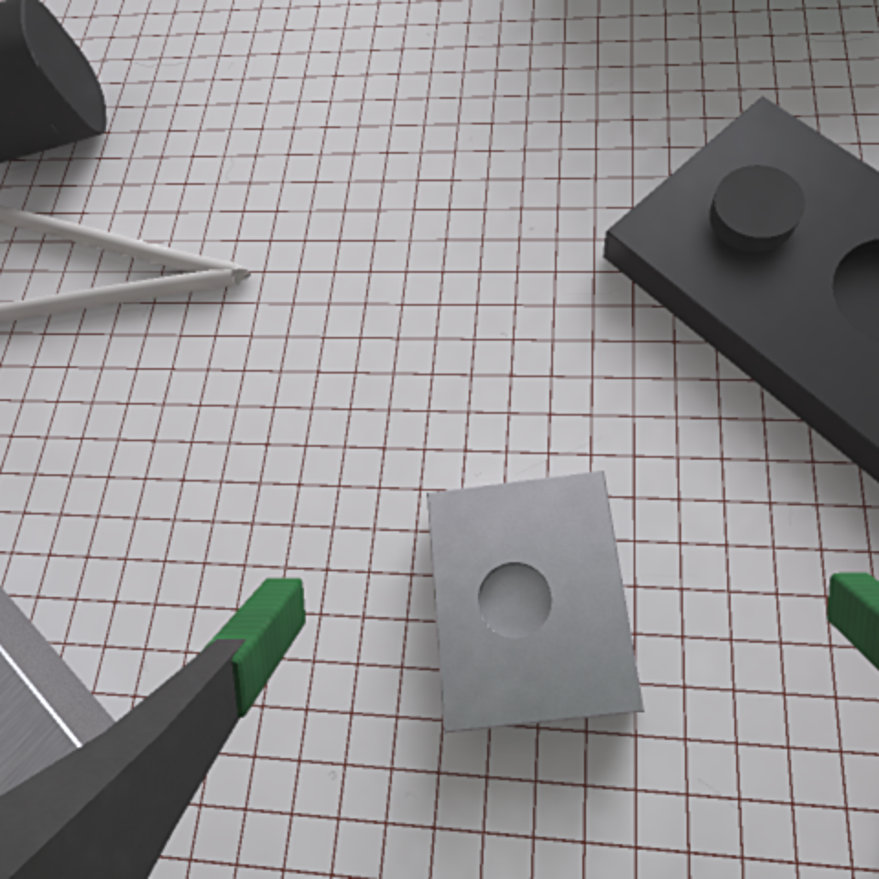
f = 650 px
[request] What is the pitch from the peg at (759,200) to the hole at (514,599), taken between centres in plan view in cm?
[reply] 13.4
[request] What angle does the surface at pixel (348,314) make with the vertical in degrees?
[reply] 90
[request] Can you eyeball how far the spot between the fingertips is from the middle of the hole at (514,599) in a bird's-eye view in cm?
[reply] 1.2
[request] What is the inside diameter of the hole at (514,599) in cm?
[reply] 1.9
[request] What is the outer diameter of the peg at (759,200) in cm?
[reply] 2.6
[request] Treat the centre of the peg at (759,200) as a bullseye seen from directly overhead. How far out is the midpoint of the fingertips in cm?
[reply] 13.0
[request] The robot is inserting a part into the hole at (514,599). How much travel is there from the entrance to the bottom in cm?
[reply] 0.4
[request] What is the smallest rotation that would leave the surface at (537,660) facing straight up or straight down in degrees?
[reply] 0
